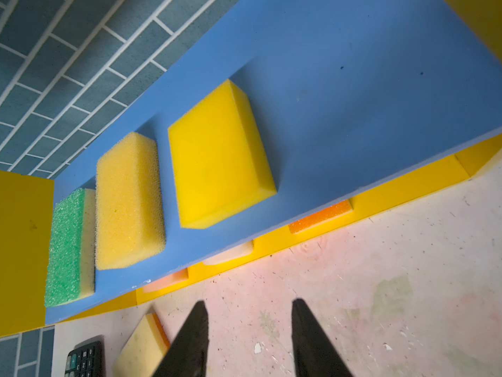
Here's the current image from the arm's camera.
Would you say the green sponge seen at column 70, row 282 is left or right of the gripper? left
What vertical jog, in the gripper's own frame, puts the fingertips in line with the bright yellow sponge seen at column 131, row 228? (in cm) down: 4.2
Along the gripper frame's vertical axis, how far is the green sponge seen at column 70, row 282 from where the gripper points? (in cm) down: 12.5
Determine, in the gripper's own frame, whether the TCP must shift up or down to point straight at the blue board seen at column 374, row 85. up
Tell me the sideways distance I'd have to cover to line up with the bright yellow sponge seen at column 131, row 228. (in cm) left: 9.6
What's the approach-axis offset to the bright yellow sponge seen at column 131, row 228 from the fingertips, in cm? 10.2
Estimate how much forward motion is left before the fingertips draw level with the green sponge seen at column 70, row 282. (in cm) 12.1
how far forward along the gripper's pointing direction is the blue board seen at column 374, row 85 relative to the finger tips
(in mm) 91
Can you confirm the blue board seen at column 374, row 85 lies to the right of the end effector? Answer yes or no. Yes.
